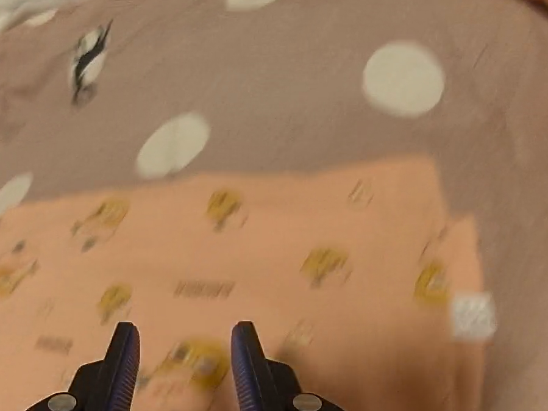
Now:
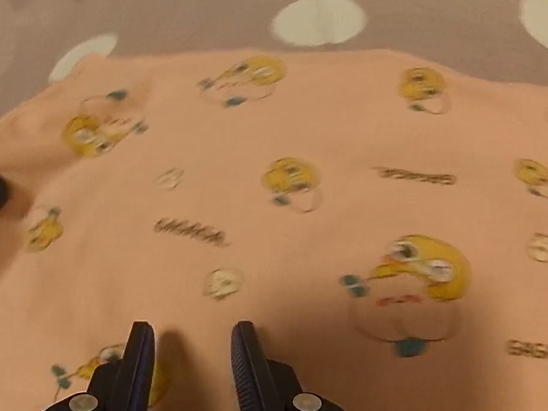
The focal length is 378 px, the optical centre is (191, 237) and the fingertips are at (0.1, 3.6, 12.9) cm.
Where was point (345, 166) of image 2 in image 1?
[155, 290]
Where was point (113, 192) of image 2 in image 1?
[17, 321]
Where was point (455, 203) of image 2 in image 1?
[235, 309]
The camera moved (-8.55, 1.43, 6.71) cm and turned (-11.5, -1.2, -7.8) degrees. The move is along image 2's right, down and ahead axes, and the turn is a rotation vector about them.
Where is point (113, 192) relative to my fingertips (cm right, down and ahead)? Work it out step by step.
In image 1: (17, 321)
Lens distortion: too large to triangulate
Estimated depth ≈ 18.5 cm
Right of the camera = (x − centre x) × depth / focal length = (113 − 191) × 18.5 / 378 = -3.8 cm
Down from the camera = (y − centre y) × depth / focal length = (192 − 237) × 18.5 / 378 = -2.2 cm
From the fingertips = (right, down, depth) − fingertips = (-3.8, -2.2, 18.5) − (0.1, 3.6, 12.9) = (-3.9, -5.8, 5.6) cm
If I closed now, would that point be between the fingertips? no
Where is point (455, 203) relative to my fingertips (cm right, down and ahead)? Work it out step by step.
In image 1: (235, 309)
Lens distortion: too large to triangulate
Estimated depth ≈ 12.7 cm
Right of the camera ≈ 10.8 cm
Down from the camera ≈ -1.4 cm
From the fingertips = (right, down, depth) − fingertips = (10.8, -1.4, 12.7) − (0.1, 3.6, 12.9) = (10.7, -5.0, -0.2) cm
If I closed now, would that point be between the fingertips? no
